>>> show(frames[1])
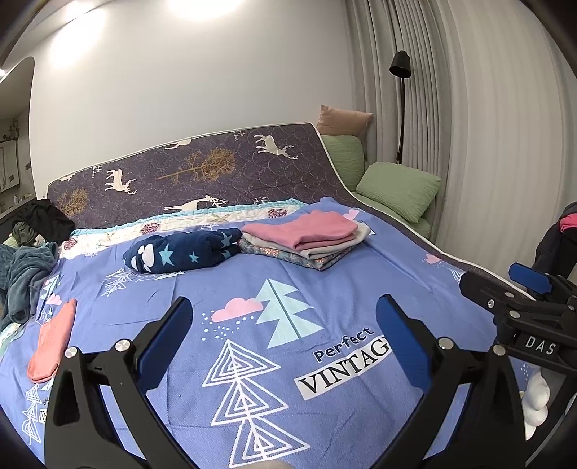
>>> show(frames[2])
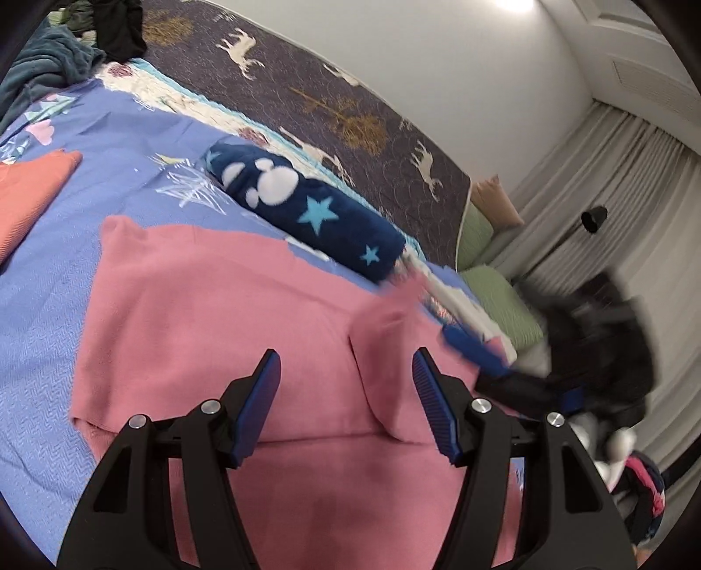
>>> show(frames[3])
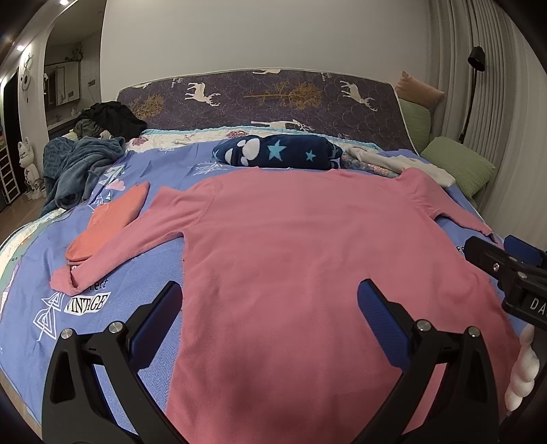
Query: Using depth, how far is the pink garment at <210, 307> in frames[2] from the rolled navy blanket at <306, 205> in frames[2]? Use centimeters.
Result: About 24.4 centimeters apart.
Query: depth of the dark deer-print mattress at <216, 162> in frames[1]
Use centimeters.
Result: Around 116.6 centimeters.
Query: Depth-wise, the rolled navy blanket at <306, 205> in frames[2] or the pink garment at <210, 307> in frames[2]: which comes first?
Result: The pink garment is in front.
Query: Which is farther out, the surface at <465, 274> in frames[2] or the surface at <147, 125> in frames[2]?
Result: The surface at <465, 274> in frames[2] is further away.
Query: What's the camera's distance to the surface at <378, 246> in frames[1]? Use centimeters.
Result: Somewhere near 56.2 centimeters.
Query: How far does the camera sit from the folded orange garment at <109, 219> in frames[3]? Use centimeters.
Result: 39.7 centimeters, roughly.
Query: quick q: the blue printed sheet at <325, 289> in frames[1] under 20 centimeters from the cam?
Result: No
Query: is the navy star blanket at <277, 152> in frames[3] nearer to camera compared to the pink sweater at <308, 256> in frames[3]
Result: No
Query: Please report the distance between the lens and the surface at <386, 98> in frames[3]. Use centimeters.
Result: Looks like 107.6 centimeters.
